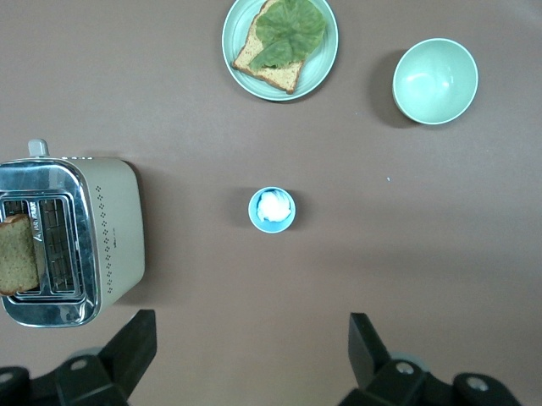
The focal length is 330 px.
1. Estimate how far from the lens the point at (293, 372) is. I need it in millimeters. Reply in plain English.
The camera is 665 millimetres from the point at (293, 372).
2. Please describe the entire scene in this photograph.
A plain greyish-brown surface is seen from above, holding a retro-style toaster with a slice of bread in it, a plate with bread and a green leaf, an empty pale green bowl, and a small blue cup with white contents. Dark gripper parts of a robot are visible along the bottom edge.
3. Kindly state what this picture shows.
The picture shows an overhead view of a robotic gripper above a table set with a toaster, bread, a leafy green and some small dishes.
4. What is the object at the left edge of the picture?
It is a toaster.
